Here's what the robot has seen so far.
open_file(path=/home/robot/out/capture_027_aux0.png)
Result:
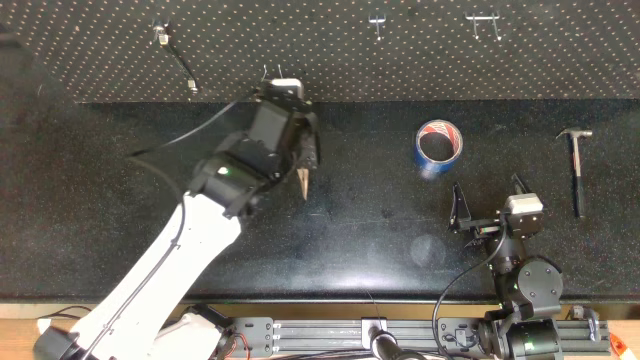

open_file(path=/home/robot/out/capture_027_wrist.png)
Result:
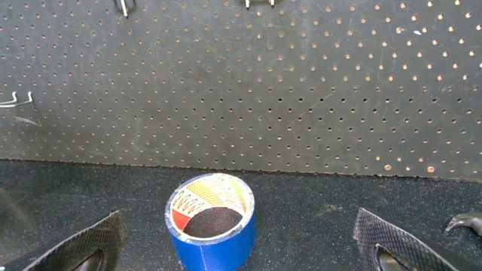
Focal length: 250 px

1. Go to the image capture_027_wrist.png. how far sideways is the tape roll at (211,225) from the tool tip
left: 3.4 cm
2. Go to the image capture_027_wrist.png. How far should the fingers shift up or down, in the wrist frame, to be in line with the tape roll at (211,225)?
down: 14.3 cm
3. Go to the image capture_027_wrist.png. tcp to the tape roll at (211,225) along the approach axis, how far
about 12.2 cm
